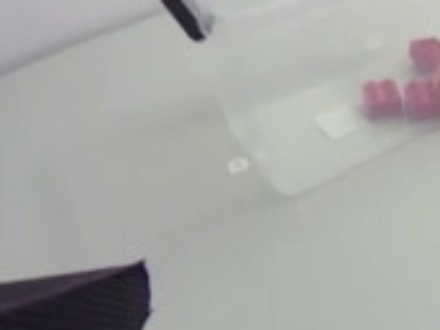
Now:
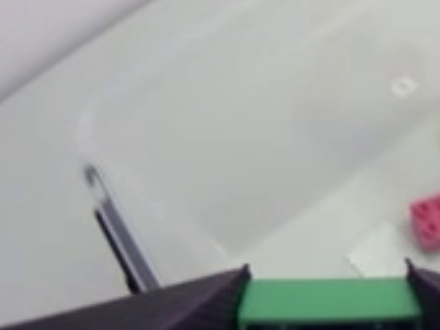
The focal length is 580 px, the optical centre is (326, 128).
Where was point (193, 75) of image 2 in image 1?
out of view
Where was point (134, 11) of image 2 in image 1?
hidden
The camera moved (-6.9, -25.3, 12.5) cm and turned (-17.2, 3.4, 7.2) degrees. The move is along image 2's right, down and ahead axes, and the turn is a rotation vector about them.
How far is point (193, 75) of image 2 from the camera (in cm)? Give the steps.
Same point in image 1: out of view, so can't triangulate
Depth ≈ 28.7 cm
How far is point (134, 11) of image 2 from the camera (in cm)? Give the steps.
Same point in image 1: hidden, so can't triangulate
Depth ≈ 58.3 cm
